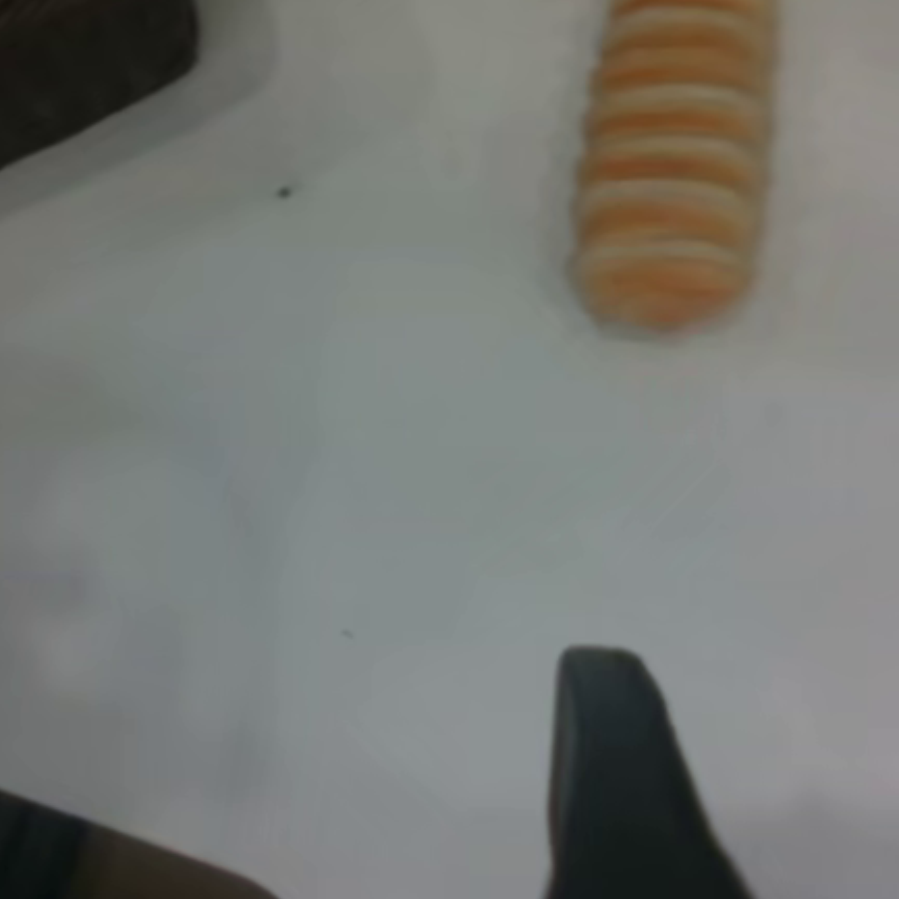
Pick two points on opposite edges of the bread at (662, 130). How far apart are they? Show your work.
Physical span ≈ 6.3 cm
Edge pixels: (583, 121), (769, 143)
Apparent span = sqrt((769 - 583)^2 + (143 - 121)^2) = 187 px
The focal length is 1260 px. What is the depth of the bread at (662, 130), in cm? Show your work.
Distance = focal length * physical span / apparent span = 1260 * 6.3 / 187 = 42.4 cm
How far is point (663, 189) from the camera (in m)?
0.421
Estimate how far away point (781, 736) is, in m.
0.402
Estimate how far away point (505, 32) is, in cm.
50.0
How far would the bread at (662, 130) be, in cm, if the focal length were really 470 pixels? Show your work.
Distance = focal length * physical span / apparent span = 470 * 6.3 / 187 = 15.8 cm
